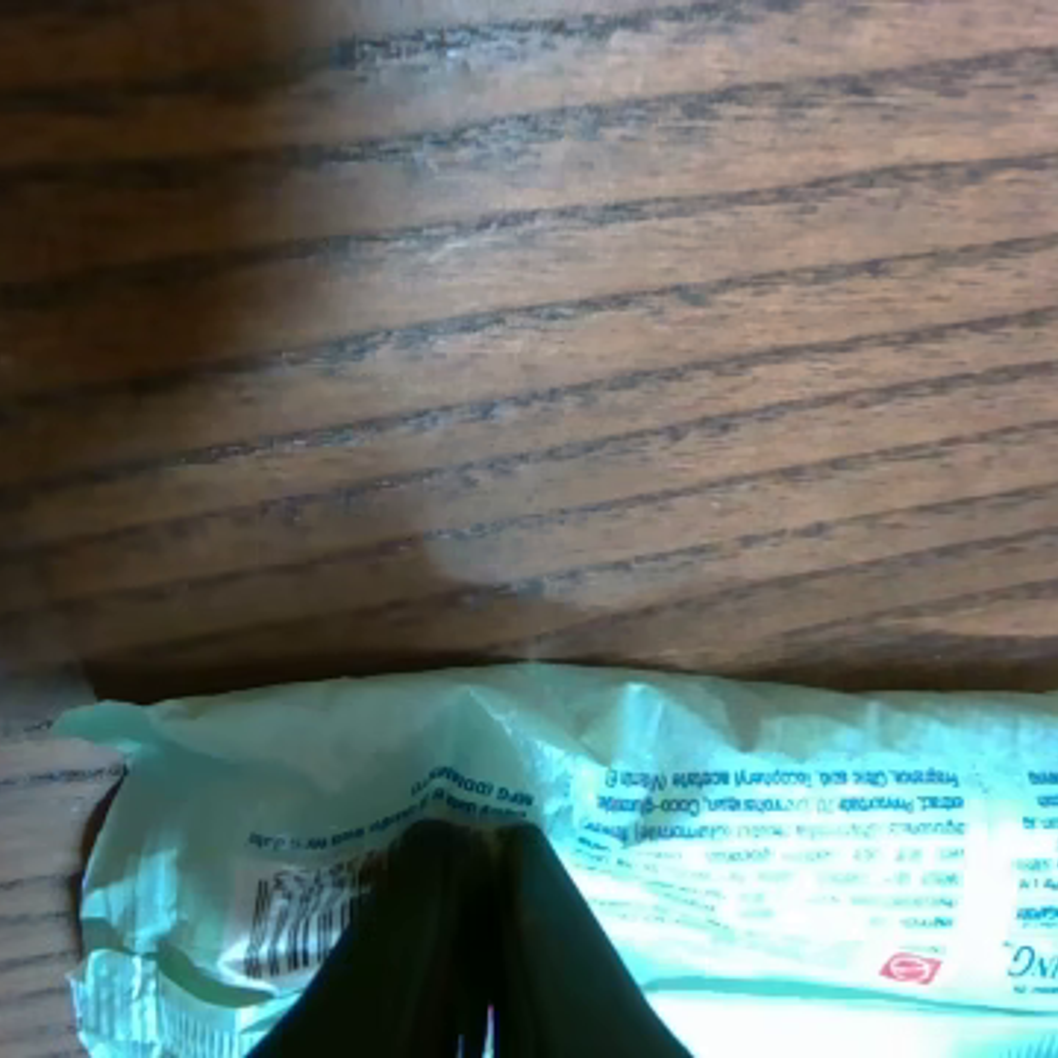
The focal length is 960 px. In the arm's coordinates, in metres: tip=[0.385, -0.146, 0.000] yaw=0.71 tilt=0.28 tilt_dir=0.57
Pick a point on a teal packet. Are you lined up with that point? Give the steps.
Teal packet: pixel (903, 877)
Going straight down, the gripper lands at: (463, 869)
Offset right in the image: about 0.043 m
Offset up in the image: about -0.002 m
Image right, in the arm's axes = (cos(yaw), sin(yaw)) = (cos(0.71), sin(0.71)) = (0.758, 0.652)
Image up, in the arm's axes = (-sin(yaw), cos(yaw)) = (-0.652, 0.758)
Move = offset right * image right + offset up * image up = 0.043 * (0.758, 0.652) + (-0.002) * (-0.652, 0.758) = (0.034, 0.027) m
Goal = tip + move = (0.385, -0.146) + (0.034, 0.027) = (0.419, -0.119) m
Length of the move = sqrt(0.034^2 + 0.027^2) = 0.043 m
Lined up (within 0.02 m)? 0.043 >= 0.02, so no
